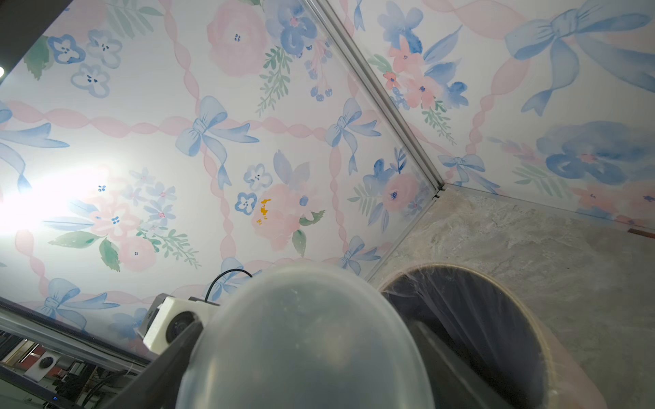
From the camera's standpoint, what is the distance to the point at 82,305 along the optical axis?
0.57 m

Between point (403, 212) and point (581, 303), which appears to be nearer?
point (581, 303)

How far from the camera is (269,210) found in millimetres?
653

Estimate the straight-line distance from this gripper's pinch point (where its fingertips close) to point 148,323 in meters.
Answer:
0.13

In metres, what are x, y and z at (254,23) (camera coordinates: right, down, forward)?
(-0.139, -0.401, 0.541)

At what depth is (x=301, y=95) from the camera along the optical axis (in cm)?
61.5

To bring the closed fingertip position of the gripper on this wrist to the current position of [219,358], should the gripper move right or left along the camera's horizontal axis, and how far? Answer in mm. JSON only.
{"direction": "left", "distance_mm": 34}

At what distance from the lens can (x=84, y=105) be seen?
461 mm

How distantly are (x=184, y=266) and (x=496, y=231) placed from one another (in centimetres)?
80.9

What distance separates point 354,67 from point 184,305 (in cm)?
66.5

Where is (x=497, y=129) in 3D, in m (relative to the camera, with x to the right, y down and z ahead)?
(0.395, -0.151, 0.491)

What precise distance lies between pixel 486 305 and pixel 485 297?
0.59 inches

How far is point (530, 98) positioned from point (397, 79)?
0.28 m

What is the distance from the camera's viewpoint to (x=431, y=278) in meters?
0.35

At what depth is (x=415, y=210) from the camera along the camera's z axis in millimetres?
835

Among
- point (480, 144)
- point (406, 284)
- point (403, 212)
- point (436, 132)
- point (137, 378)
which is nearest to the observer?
point (137, 378)

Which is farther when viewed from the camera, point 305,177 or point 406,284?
point 305,177

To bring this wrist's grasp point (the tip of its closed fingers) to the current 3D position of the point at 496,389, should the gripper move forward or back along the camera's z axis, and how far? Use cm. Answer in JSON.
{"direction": "forward", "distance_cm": 28.1}

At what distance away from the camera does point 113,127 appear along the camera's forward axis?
48.6 cm

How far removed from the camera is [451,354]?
73 millimetres

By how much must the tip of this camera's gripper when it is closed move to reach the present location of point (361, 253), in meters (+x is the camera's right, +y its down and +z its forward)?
(0.168, 0.109, 0.712)

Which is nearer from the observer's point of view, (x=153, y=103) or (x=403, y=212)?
(x=153, y=103)

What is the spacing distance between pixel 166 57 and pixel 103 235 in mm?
405

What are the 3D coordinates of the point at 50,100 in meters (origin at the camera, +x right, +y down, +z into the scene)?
(-0.509, -0.189, 0.442)

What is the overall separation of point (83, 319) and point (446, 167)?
108.9 cm

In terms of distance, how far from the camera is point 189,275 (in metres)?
0.63

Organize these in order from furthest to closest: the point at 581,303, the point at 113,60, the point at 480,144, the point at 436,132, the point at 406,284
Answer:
the point at 436,132 → the point at 480,144 → the point at 113,60 → the point at 581,303 → the point at 406,284
